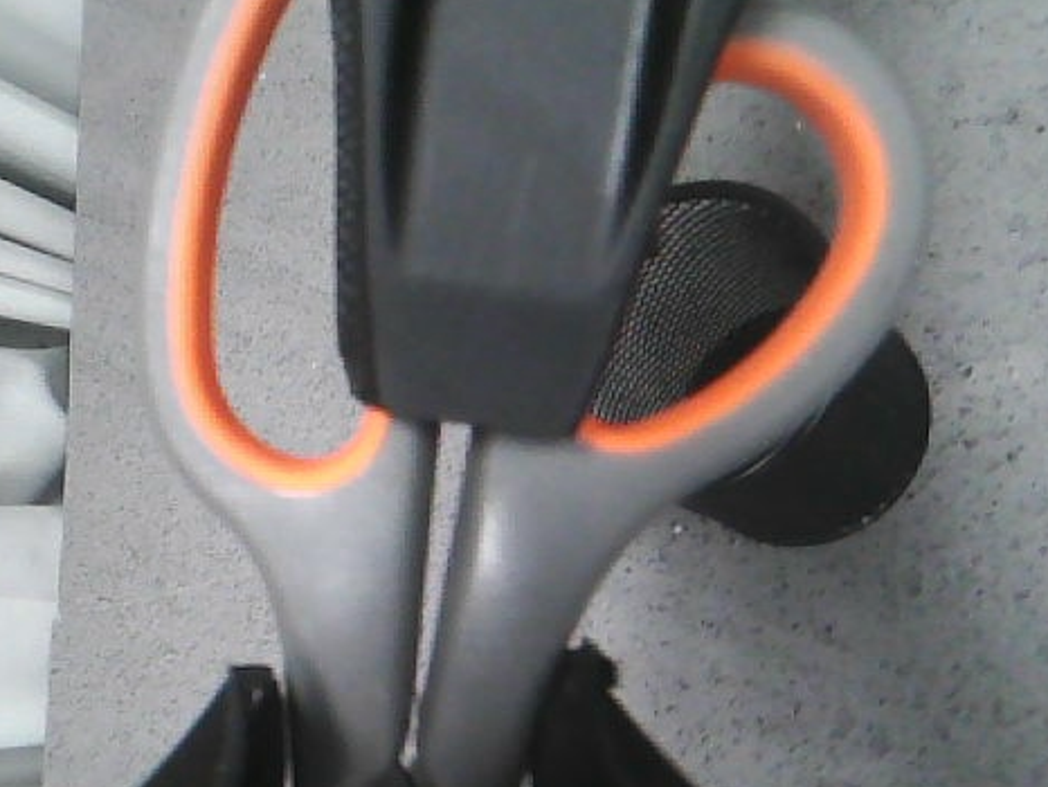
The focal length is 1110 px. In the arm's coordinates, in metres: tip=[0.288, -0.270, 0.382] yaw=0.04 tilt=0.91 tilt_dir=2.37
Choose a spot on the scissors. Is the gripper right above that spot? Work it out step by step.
Scissors: pixel (333, 522)
Going straight down, the gripper lands at: (409, 747)
Error right in the image ≈ 0.002 m
Error up in the image ≈ 0.022 m
Image right, in the arm's axes = (cos(yaw), sin(yaw)) = (cos(0.04), sin(0.04)) = (0.999, 0.040)
Image up, in the arm's axes = (-sin(yaw), cos(yaw)) = (-0.040, 0.999)
Move = error right × image right + error up × image up = 0.002 × (0.999, 0.040) + 0.022 × (-0.040, 0.999) = (0.001, 0.022) m
Goal = tip + move = (0.288, -0.270) + (0.001, 0.022) = (0.289, -0.248) m
Length of the move = √(0.001² + 0.022²) = 0.022 m
Lined up (within 0.02 m)? 0.022 ≥ 0.02, so no
